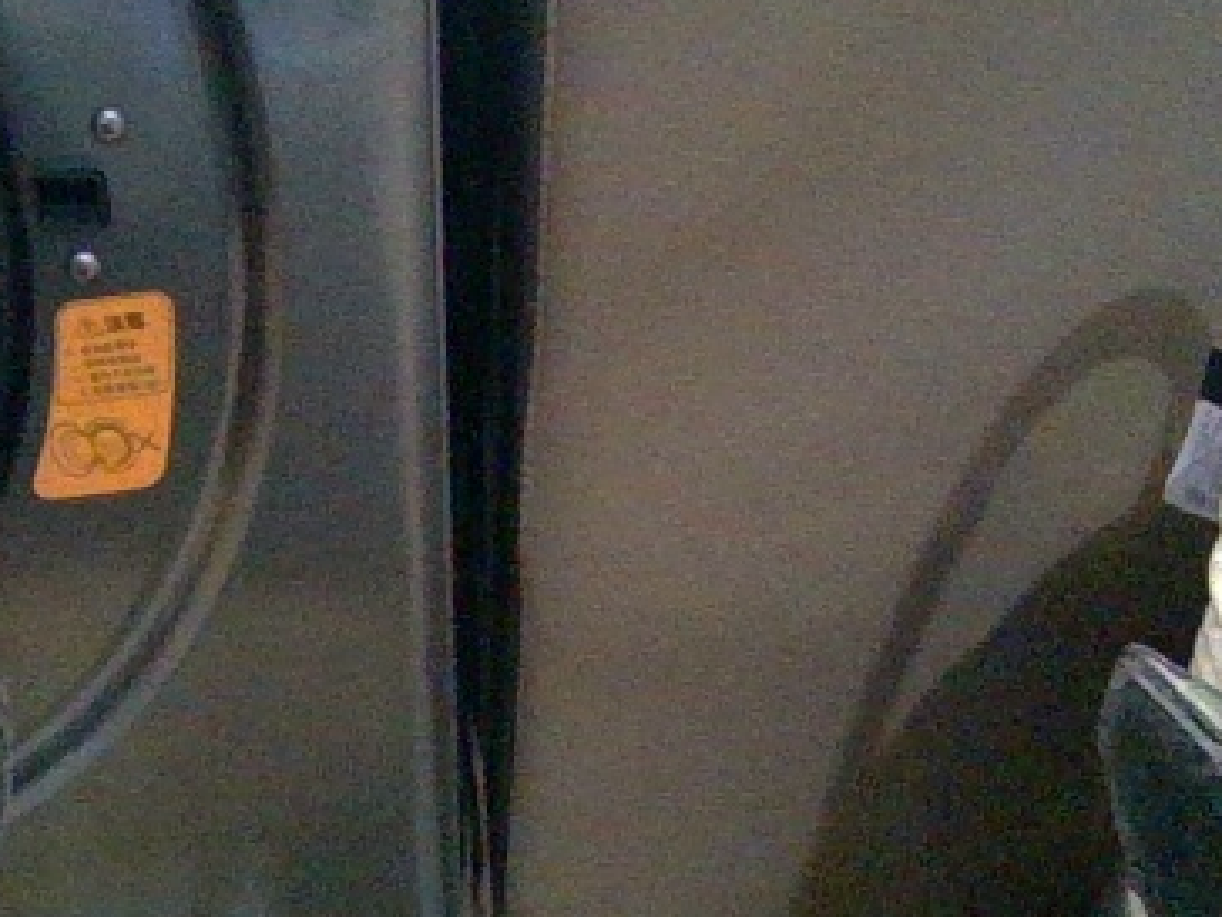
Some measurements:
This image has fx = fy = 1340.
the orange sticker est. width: 3.0cm
